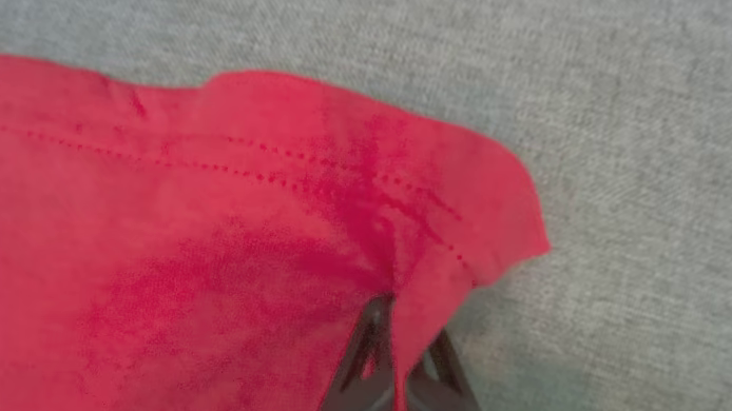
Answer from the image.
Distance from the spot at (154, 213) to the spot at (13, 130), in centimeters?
roughly 4.3cm
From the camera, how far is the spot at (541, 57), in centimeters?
11.9cm from the camera.
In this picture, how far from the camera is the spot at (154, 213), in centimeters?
Close to 11.8cm.
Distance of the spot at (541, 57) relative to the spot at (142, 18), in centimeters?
roughly 9.5cm
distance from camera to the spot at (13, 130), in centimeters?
About 12.7cm from the camera.
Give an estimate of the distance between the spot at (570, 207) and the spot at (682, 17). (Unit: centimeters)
5.1cm or so.
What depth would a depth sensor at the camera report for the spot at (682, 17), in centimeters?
The spot at (682, 17) sits about 11.7cm away.
